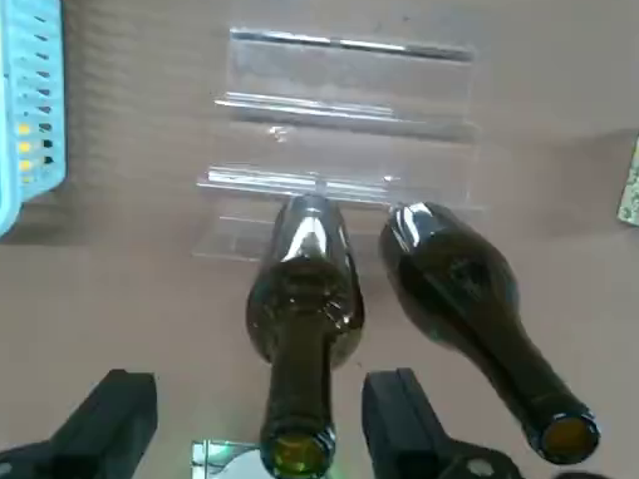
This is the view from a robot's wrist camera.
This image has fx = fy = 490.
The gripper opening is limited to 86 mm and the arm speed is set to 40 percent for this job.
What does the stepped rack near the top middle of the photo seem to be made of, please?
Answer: It seems to be made of clear plastic.
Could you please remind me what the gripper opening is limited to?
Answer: The gripper opening is limited to 86 mm.
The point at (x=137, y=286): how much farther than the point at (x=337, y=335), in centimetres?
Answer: 38.9 cm
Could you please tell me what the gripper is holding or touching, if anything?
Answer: Nothing clearly; a bottle's neck is between its open jaws.
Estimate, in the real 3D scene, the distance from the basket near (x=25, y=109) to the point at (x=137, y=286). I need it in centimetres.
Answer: 26.6 cm
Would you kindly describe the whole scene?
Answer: Two dark green glass bottles lie on a light brown surface, with their necks towards the bottom of the photo, just below a transparent stepped rack. Part of a light blue basket with holes is at the left edge, and a small part of a greenish item shows at the right edge. Two black gripper jaws come in from the bottom, on either side of one bottle's neck.
